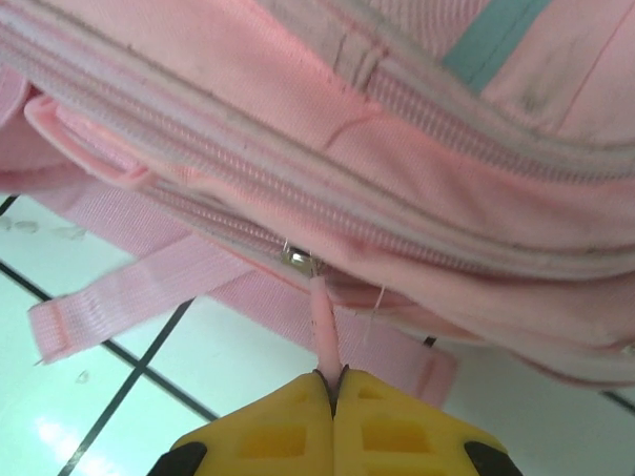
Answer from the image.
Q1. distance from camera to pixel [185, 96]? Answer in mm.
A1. 84 millimetres

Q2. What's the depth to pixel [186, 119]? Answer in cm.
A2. 8.6 centimetres

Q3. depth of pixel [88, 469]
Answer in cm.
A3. 16.9 centimetres

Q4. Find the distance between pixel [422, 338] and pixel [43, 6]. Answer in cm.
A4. 16.5 centimetres

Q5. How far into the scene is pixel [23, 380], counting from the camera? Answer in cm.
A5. 17.7 centimetres

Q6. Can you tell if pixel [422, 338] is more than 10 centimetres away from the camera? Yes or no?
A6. yes

